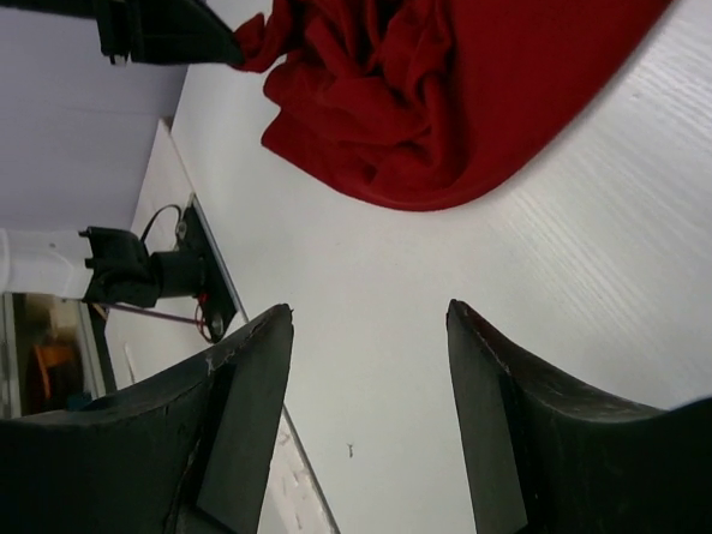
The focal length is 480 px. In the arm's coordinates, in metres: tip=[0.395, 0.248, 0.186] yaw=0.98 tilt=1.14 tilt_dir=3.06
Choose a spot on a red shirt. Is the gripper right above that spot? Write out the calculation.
Red shirt: at (479, 78)
Where the gripper would land: (589, 291)
Error right in the picture ≈ -0.056 m
Error up in the picture ≈ 0.129 m
Picture right, in the arm's axes = (cos(yaw), sin(yaw)) = (cos(0.98), sin(0.98)) = (0.557, 0.830)
Picture up, in the arm's axes = (-sin(yaw), cos(yaw)) = (-0.830, 0.557)
Move = error right × picture right + error up × picture up = -0.056 × (0.557, 0.830) + 0.129 × (-0.830, 0.557) = (-0.138, 0.025) m
New position = tip + move = (0.395, 0.248) + (-0.138, 0.025) = (0.257, 0.273) m
Distance to move = √((-0.138)² + 0.025²) = 0.140 m
Lined up (within 0.02 m)? 0.140 ≥ 0.02, so no
